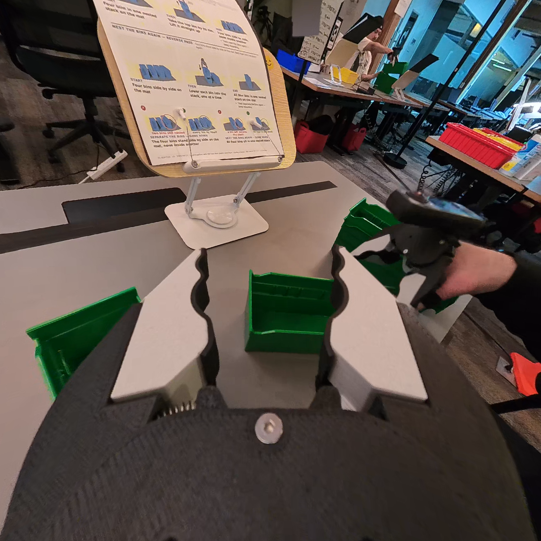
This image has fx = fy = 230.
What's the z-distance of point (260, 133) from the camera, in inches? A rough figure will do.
about 19 inches
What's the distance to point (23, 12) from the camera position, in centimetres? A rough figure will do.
about 124 centimetres
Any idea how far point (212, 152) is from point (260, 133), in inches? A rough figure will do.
about 5 inches
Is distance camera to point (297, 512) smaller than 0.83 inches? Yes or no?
no
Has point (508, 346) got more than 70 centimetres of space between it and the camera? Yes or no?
yes
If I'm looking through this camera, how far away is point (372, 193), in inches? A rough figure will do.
about 103 inches
